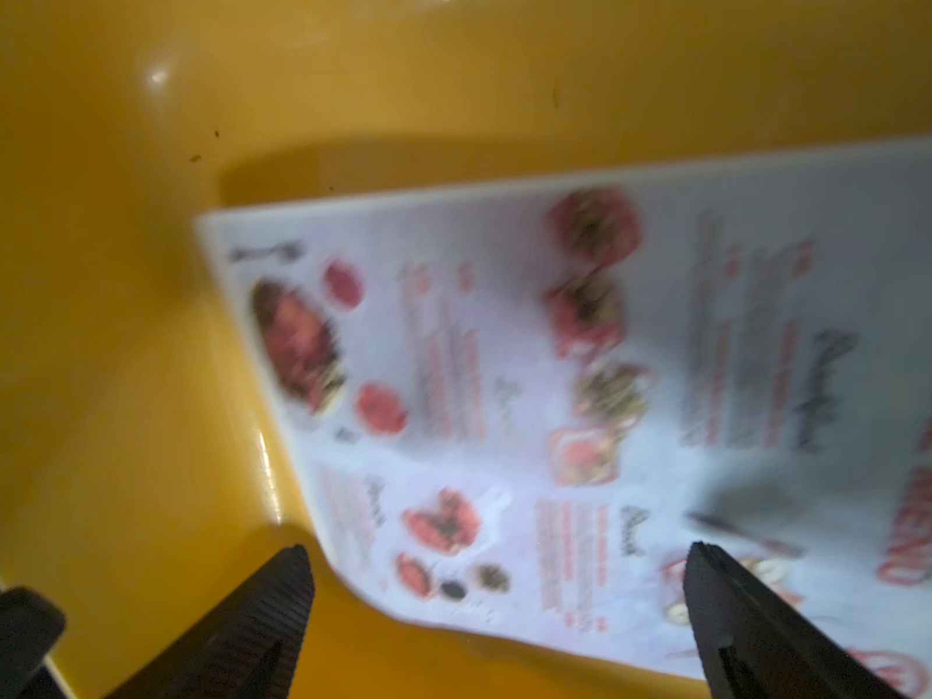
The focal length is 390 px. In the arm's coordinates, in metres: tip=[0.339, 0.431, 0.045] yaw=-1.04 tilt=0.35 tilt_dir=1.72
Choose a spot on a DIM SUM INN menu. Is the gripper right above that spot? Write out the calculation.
DIM SUM INN menu: at (582, 372)
Spot straight below the gripper: (520, 491)
Gap right in the image ≈ 0.017 m
Gap up in the image ≈ 0.040 m
Image right, in the arm's axes = (cos(yaw), sin(yaw)) = (cos(-1.04), sin(-1.04)) = (0.506, -0.862)
Image up, in the arm's axes = (-sin(yaw), cos(yaw)) = (0.862, 0.506)
Move = gap right · image right + gap up · image up = 0.017 · (0.506, -0.862) + 0.040 · (0.862, 0.506) = (0.043, 0.006) m
Goal = tip + move = (0.339, 0.431) + (0.043, 0.006) = (0.382, 0.437) m
Distance to move = √(0.043² + 0.006²) = 0.043 m
Lined up (within 0.02 m)? 0.043 ≥ 0.02, so no
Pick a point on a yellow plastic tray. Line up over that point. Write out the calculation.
Yellow plastic tray: at (109, 117)
Spot straight below the gripper: (520, 491)
Gap right in the image ≈ -0.119 m
Gap up in the image ≈ 0.100 m
Image right, in the arm's axes = (cos(yaw), sin(yaw)) = (cos(-1.04), sin(-1.04)) = (0.506, -0.862)
Image up, in the arm's axes = (-sin(yaw), cos(yaw)) = (0.862, 0.506)
Move = gap right · image right + gap up · image up = -0.119 · (0.506, -0.862) + 0.100 · (0.862, 0.506) = (0.026, 0.153) m
Goal = tip + move = (0.339, 0.431) + (0.026, 0.153) = (0.365, 0.584) m
Distance to move = √(0.026² + 0.153²) = 0.155 m
Lined up already (within 0.02 m)? 0.155 ≥ 0.02, so no
